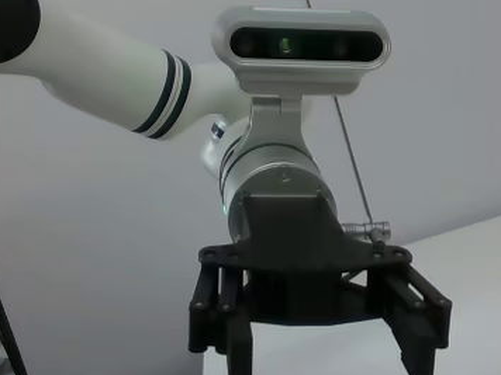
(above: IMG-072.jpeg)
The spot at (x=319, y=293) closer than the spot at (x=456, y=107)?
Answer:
Yes
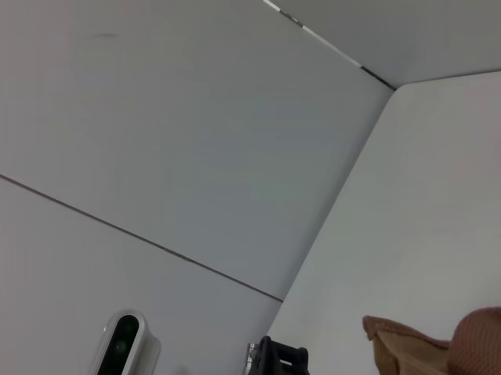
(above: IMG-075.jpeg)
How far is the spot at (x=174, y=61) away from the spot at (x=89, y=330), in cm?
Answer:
40.8 cm
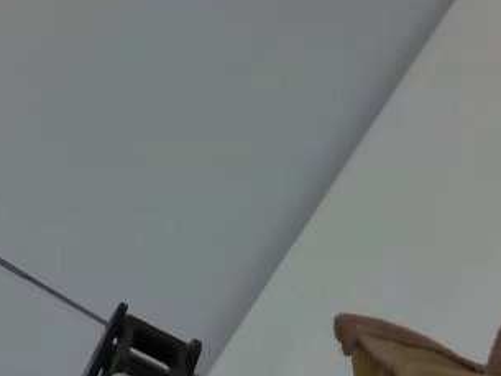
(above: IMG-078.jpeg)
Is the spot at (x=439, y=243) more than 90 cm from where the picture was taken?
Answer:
No
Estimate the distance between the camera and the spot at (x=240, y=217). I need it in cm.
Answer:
79.4 cm
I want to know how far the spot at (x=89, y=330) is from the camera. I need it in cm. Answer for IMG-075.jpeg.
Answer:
69.4 cm
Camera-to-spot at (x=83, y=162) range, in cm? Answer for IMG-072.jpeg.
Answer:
86.4 cm
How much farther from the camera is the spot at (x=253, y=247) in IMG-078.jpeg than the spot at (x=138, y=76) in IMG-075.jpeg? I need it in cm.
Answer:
14.0 cm
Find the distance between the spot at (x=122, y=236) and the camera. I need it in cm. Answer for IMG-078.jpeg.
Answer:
76.1 cm
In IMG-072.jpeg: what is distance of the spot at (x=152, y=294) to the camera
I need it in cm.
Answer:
89.0 cm
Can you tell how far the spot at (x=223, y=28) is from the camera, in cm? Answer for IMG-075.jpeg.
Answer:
68.5 cm
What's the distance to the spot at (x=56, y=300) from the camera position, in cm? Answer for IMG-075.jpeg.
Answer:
67.4 cm
